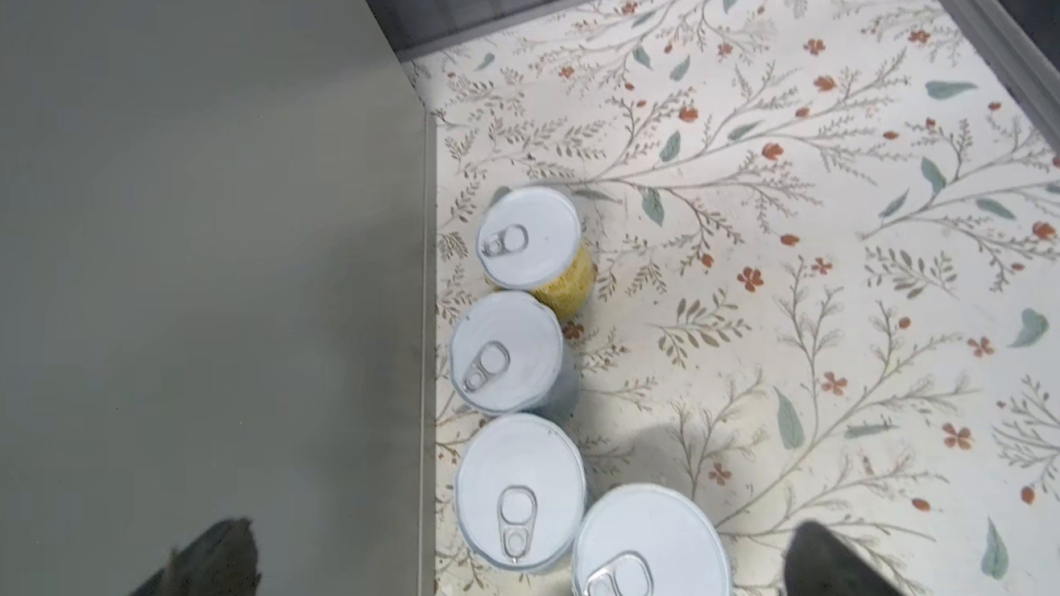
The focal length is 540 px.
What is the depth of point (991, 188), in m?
0.361
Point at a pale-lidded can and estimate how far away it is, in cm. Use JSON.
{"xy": [533, 253], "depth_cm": 36.5}
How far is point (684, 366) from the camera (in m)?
0.361
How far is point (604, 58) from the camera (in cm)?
51.8
